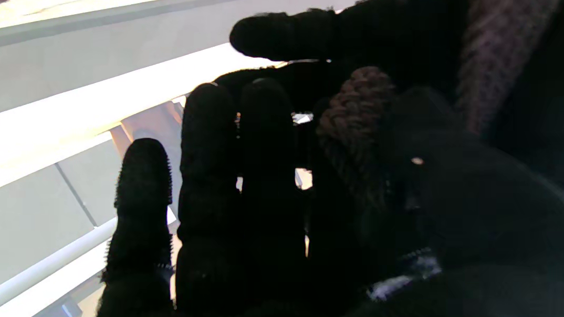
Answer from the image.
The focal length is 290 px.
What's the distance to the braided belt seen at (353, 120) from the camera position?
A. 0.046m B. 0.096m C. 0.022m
B
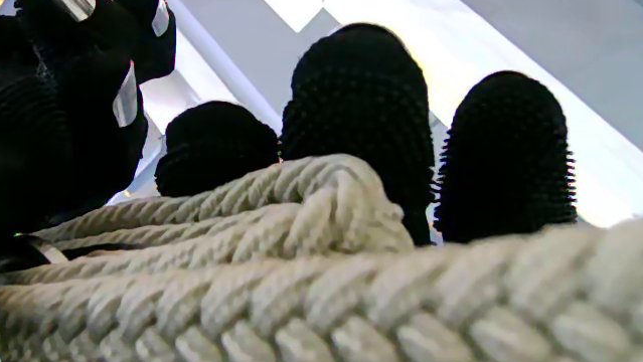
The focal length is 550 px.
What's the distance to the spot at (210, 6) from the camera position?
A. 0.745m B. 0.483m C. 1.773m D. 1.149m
B
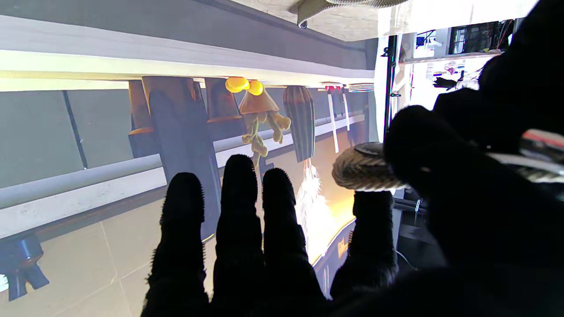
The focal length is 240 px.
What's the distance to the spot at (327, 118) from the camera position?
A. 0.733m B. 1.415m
A
